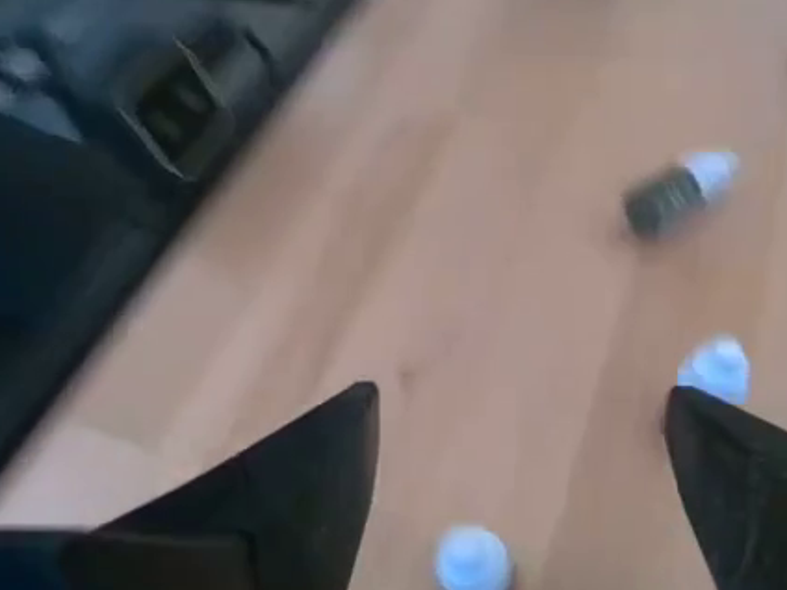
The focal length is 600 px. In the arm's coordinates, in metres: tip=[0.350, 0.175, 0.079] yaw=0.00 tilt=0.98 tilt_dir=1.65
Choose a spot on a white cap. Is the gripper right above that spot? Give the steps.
White cap: at (472, 551)
Going straight down, the gripper lands at: (537, 547)
Offset right in the picture ≈ -0.015 m
Offset up in the picture ≈ -0.011 m
Picture right, in the arm's axes = (cos(yaw), sin(yaw)) = (cos(0.00), sin(0.00)) = (1.000, 0.000)
Picture up, in the arm's axes = (-sin(yaw), cos(yaw)) = (0.000, 1.000)
Move = offset right × picture right + offset up × picture up = -0.015 × (1.000, 0.000) + (-0.011) × (0.000, 1.000) = (-0.015, -0.011) m
New position = tip + move = (0.350, 0.175) + (-0.015, -0.011) = (0.335, 0.164) m
Distance to move = √((-0.015)² + (-0.011)²) = 0.019 m
Lined up (within 0.02 m)? 0.019 < 0.02, so yes
